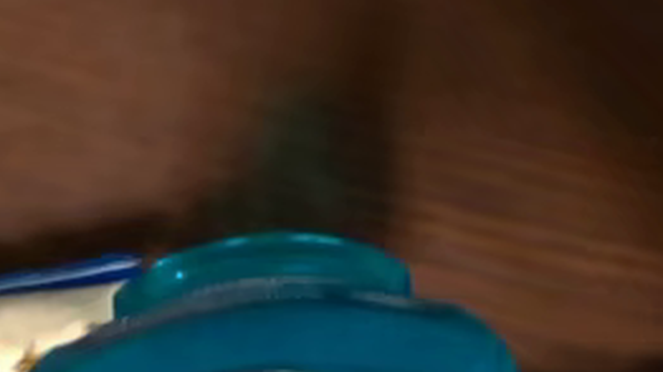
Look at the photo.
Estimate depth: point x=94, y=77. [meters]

0.261

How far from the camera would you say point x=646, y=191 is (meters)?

0.282

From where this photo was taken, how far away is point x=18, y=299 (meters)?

0.222

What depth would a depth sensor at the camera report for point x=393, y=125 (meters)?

0.273

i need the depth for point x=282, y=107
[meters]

0.268

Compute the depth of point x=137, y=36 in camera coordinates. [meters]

0.264

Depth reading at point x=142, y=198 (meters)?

0.258

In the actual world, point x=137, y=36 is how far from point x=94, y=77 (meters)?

0.019

